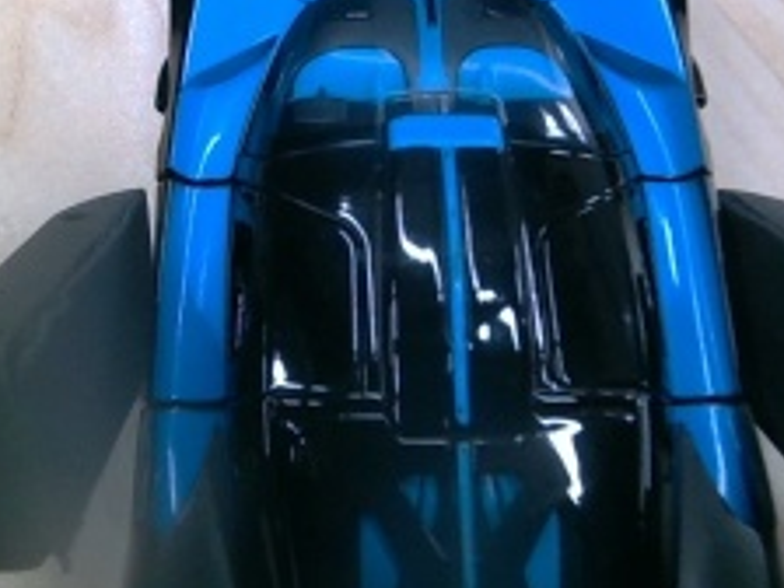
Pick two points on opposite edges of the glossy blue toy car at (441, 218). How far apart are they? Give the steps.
Physical size ≈ 5.7 cm
Endpoints: (162, 218), (712, 218)
Size in the image = 712 − 162 = 550 px
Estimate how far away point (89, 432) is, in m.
0.073
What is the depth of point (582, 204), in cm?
7.7
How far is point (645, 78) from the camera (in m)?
0.082
